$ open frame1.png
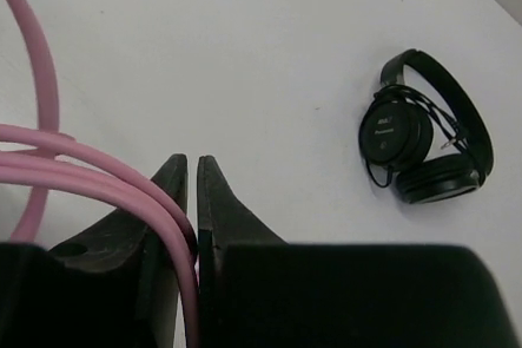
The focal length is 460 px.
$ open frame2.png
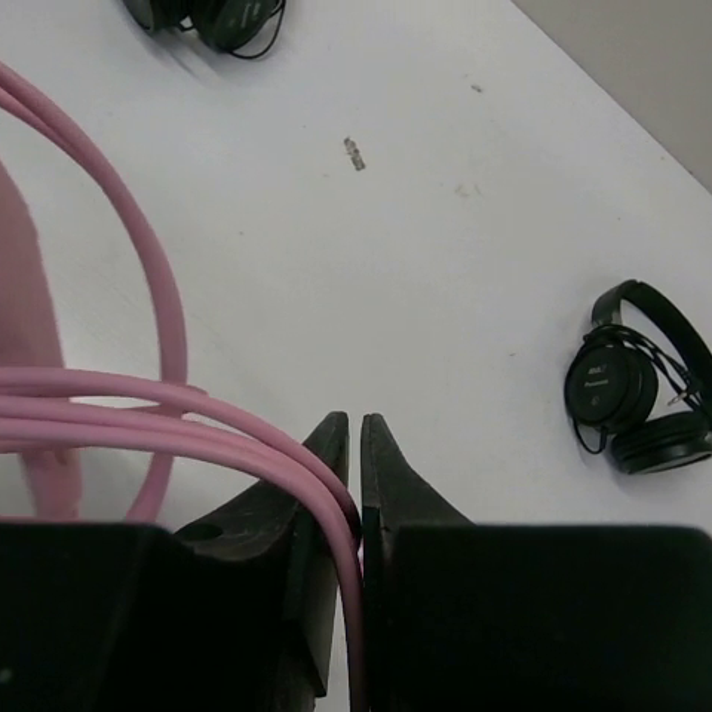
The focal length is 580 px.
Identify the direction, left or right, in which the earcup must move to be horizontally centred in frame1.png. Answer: left
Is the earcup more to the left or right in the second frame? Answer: right
